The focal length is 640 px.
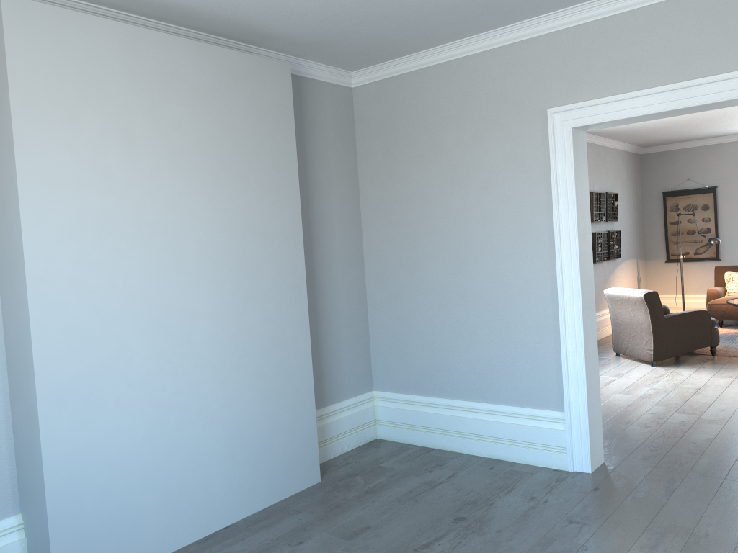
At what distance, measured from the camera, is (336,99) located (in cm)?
465

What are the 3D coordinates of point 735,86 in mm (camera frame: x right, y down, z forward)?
(1843, -938, 3214)

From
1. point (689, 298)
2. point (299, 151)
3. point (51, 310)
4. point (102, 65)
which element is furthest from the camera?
point (689, 298)

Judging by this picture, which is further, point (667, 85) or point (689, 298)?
point (689, 298)

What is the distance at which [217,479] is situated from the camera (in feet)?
11.2

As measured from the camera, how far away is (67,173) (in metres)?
2.83

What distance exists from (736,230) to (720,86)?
738 centimetres

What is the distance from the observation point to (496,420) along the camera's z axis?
4198 mm

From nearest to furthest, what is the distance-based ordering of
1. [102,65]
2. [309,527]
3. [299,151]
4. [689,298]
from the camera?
[102,65] < [309,527] < [299,151] < [689,298]

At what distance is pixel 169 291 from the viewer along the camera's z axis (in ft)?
10.5

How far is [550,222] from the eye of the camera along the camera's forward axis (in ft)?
12.8

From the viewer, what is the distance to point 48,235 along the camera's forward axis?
9.05 ft

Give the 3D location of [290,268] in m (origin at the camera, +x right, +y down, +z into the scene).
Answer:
(-0.47, -0.03, 3.87)

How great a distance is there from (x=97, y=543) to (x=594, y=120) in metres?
3.38

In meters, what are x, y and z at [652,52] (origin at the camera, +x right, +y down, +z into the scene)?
(1.54, -1.19, 3.47)

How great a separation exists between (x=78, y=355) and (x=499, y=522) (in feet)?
7.21

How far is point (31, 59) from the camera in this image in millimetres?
2723

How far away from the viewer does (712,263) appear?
32.3 feet

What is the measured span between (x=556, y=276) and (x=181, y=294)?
220cm

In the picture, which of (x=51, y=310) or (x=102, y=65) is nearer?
(x=51, y=310)

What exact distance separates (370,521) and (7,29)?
2867 mm

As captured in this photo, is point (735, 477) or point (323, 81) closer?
point (735, 477)

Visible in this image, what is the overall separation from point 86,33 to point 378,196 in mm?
2321
